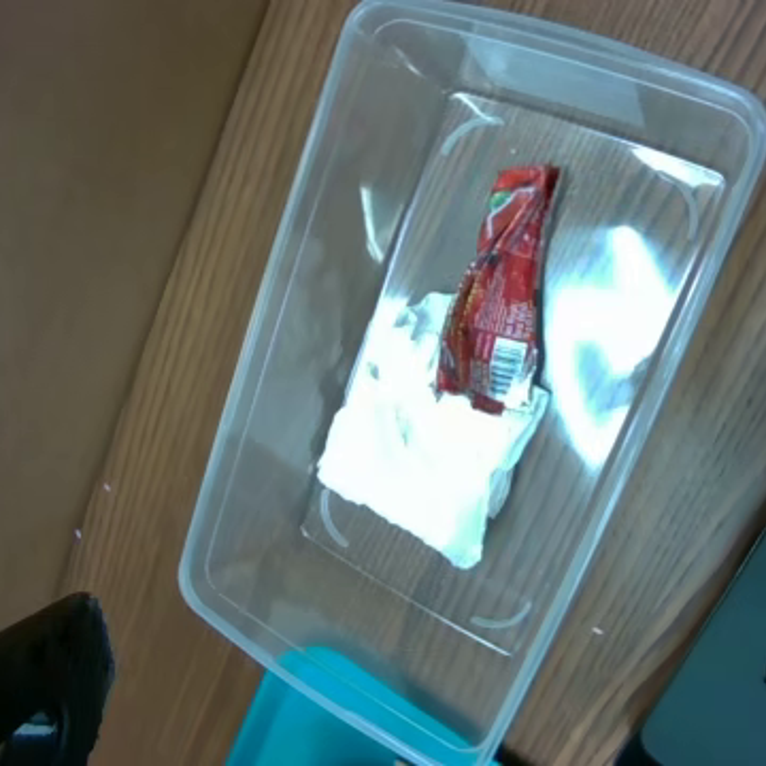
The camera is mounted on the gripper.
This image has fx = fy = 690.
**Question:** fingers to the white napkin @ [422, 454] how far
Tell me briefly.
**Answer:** About 0.308 m.

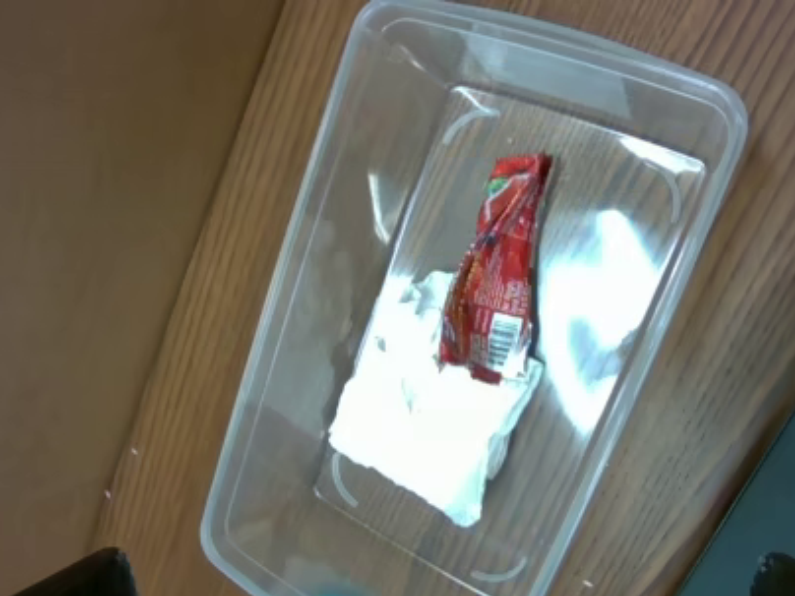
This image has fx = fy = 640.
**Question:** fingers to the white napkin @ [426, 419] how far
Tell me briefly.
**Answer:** About 0.307 m.

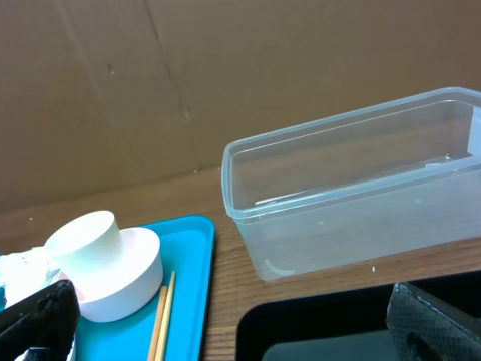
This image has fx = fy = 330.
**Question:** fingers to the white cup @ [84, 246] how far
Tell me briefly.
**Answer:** About 0.275 m.

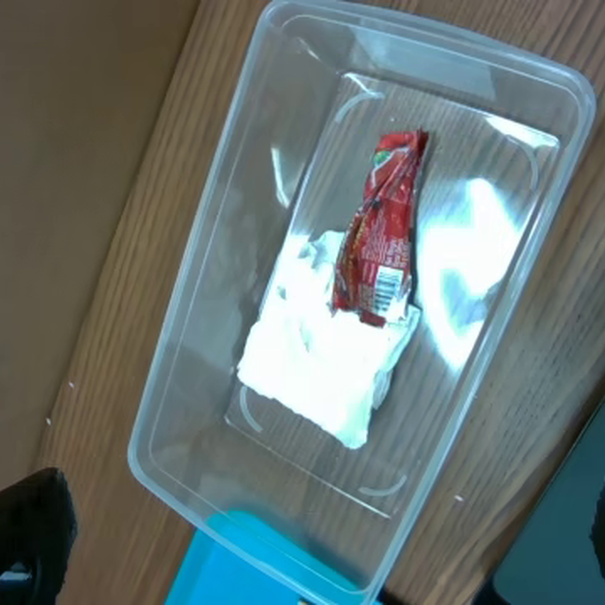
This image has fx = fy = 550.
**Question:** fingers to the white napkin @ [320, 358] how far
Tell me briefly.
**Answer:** About 0.308 m.

